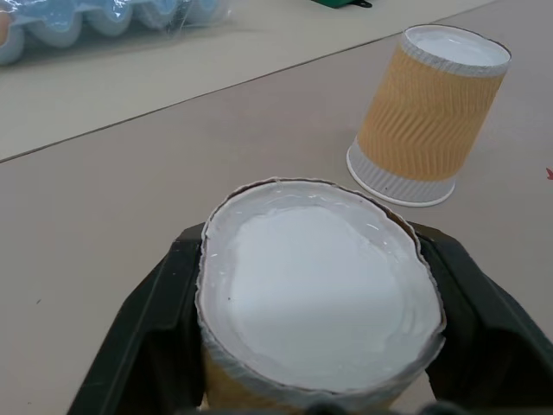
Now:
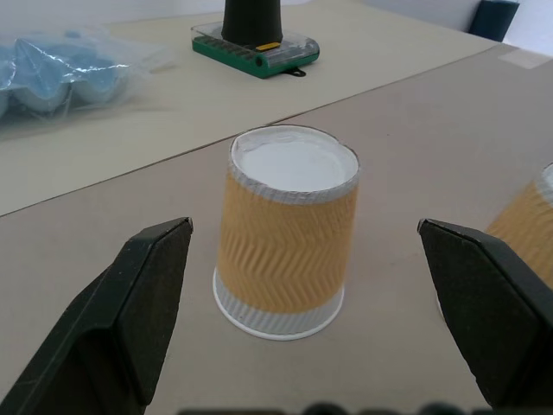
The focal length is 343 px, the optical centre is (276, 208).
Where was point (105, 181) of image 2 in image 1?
[238, 84]
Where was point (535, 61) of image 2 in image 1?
out of view
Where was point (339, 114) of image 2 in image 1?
hidden
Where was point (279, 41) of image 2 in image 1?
out of view
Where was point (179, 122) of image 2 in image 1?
[277, 41]
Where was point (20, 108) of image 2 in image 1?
[142, 23]
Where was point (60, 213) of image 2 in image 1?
[215, 104]
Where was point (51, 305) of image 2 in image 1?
[246, 163]
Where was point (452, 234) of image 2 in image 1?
on the gripper
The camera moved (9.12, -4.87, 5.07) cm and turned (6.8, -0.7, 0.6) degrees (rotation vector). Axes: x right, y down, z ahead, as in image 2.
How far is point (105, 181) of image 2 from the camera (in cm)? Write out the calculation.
Match in image 1: (238, 84)
Lens distortion: small
Without the rotation = (238, 84) rotated by (-6.8, 0.7, -0.6) degrees = (242, 129)
Disparity in x = 242 − 105 = 137 px
Pixels from centre = 242 − 276 = -34 px
Depth = (focal length × move right − pixels from centre × move ahead) / disparity = (343 × 9.12 − (-34) × 5.07) / 137 = (3128.16 − (-172.38)) / 137 = 3300.54 / 137 = 24.1 cm
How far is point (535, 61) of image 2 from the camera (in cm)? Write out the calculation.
Match in image 1: out of view, so can't triangulate
Depth by eye ≈ 55.9 cm
